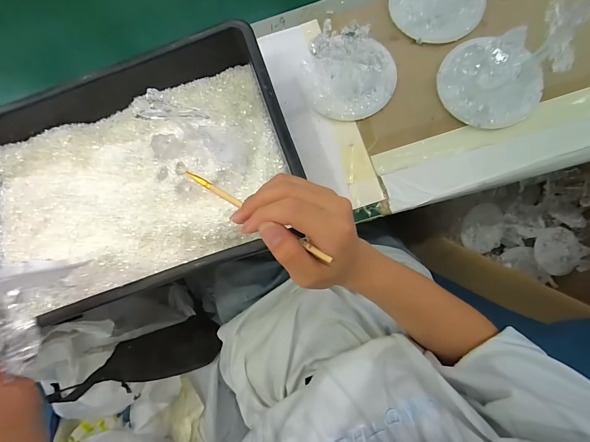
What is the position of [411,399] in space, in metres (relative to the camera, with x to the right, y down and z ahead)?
(0.108, 0.165, 0.277)

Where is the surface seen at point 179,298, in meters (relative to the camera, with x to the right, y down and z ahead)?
(-0.334, 0.224, 0.855)

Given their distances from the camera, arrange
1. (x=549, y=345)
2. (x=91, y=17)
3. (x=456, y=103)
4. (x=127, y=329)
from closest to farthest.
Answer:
(x=456, y=103)
(x=91, y=17)
(x=127, y=329)
(x=549, y=345)

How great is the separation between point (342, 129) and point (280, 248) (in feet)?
0.831

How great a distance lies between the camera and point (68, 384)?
0.698 meters

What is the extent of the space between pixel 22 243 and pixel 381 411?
1.541 feet

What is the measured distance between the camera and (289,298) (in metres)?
0.454

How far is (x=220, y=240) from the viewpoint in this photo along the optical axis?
374mm

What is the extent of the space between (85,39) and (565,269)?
1266mm

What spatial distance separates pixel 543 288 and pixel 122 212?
80.5 centimetres

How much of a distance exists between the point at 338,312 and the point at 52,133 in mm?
469

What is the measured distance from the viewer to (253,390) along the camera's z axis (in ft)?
1.398

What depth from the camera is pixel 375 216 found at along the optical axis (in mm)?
395

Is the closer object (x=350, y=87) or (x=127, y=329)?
(x=350, y=87)

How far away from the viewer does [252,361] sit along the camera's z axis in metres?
0.437

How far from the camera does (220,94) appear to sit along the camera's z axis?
15.96 inches

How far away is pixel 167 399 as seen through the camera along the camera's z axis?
76.1 cm

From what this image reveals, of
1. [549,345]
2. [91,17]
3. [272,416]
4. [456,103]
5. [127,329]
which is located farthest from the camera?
[549,345]

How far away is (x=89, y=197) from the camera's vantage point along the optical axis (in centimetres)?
39.1

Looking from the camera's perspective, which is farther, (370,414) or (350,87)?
(350,87)

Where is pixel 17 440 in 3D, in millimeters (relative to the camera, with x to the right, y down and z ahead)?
(-225, 177, 243)

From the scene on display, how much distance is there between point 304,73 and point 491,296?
0.707 metres

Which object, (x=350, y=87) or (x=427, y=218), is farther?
(x=427, y=218)
